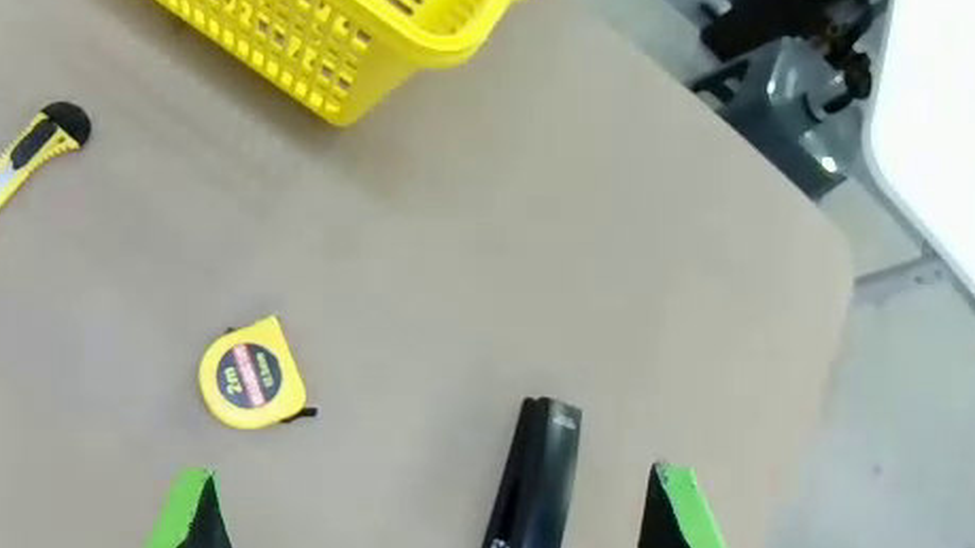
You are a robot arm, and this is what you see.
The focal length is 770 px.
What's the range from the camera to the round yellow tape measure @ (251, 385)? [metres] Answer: About 0.414 m.
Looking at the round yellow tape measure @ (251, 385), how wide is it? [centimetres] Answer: About 5.5 cm.
